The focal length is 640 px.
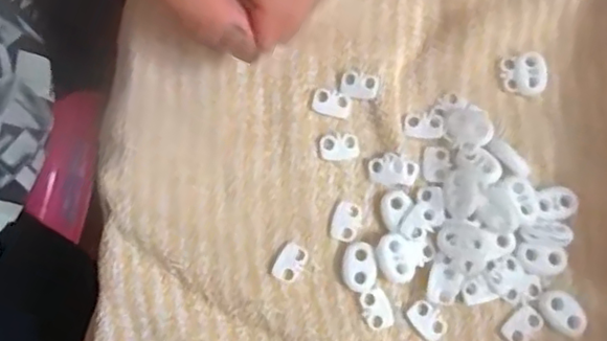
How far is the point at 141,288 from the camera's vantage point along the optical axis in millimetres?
295

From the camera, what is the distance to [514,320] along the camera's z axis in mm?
289

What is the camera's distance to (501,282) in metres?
0.286

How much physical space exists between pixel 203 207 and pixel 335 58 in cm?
9.7

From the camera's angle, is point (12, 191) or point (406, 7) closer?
point (406, 7)

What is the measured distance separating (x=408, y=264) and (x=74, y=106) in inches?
13.86

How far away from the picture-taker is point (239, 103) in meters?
0.314

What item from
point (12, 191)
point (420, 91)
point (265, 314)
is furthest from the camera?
point (12, 191)

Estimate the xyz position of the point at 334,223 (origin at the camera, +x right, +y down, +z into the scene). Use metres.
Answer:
(0.014, 0.025, 0.301)

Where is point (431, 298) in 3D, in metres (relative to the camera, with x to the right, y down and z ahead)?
(0.057, 0.057, 0.286)

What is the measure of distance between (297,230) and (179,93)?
0.089 m

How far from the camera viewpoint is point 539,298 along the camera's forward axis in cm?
29.0

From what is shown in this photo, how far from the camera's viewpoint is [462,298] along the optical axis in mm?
289

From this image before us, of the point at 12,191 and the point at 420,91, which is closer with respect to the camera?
the point at 420,91

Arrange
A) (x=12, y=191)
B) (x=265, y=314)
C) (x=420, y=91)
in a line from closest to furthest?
(x=265, y=314)
(x=420, y=91)
(x=12, y=191)

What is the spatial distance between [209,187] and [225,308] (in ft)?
0.186

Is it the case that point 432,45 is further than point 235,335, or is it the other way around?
point 432,45

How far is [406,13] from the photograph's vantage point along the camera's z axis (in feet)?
1.069

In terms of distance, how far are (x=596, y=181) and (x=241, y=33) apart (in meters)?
0.179

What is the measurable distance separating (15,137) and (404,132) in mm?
227

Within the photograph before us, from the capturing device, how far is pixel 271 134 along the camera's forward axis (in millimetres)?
311

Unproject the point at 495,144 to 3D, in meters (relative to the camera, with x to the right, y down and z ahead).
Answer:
(0.090, -0.012, 0.301)

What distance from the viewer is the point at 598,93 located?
314 mm
